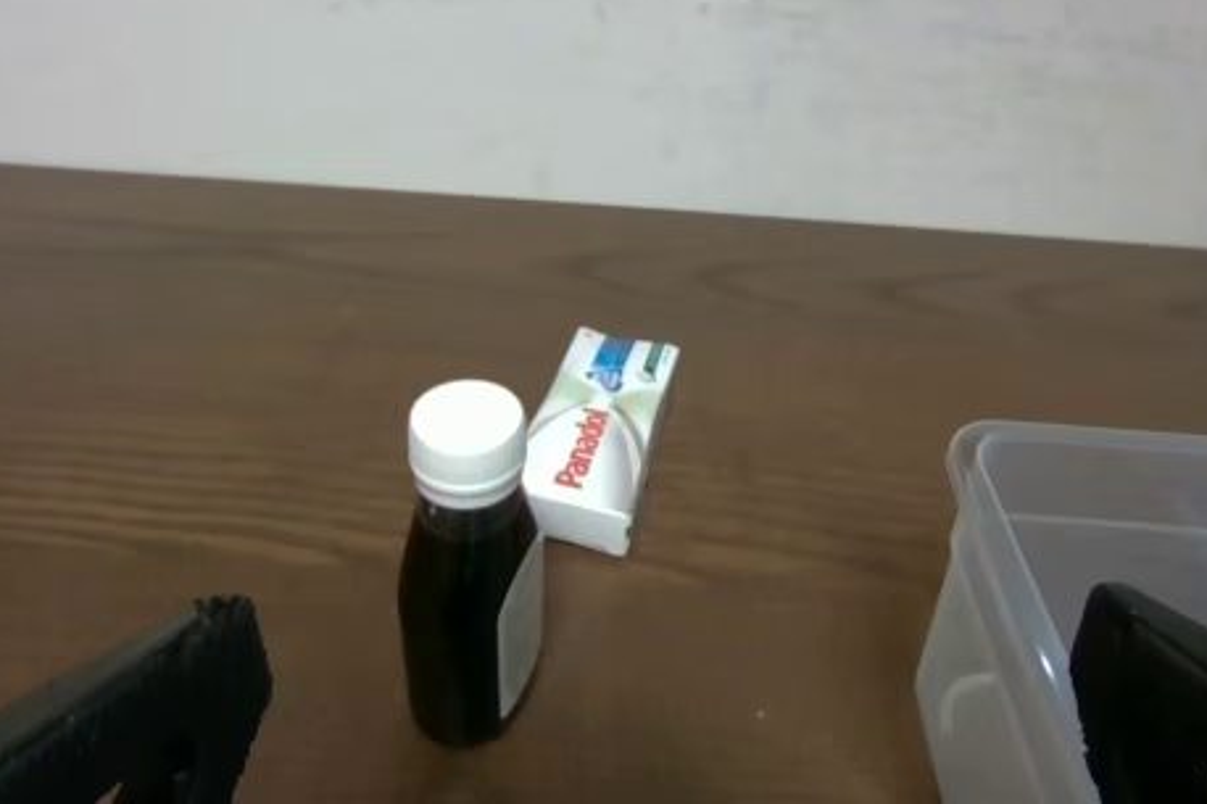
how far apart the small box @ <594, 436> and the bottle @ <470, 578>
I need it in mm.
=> Roughly 127 millimeters.
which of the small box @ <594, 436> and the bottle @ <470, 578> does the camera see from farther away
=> The small box.
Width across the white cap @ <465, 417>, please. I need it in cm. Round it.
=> That'd be about 3 centimeters.
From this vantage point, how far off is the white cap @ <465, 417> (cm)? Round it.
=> The white cap @ <465, 417> sits about 22 centimeters away.
